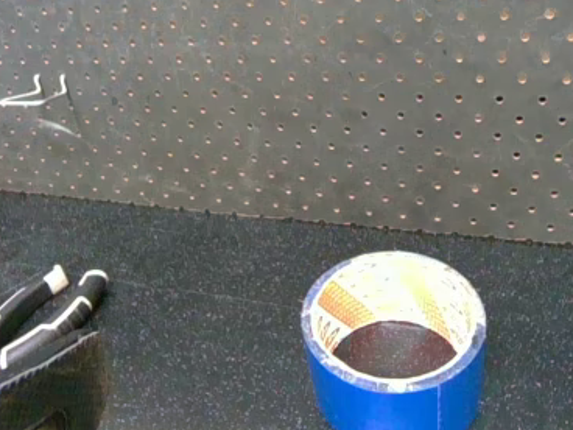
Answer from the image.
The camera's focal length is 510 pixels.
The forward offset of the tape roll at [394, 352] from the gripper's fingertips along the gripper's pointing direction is 14cm.
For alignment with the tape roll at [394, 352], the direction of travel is right.
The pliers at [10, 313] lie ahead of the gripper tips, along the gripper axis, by 17cm.
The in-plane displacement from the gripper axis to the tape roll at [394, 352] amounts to 2cm right and 15cm down.
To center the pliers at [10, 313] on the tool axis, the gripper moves 22cm left and 16cm down.
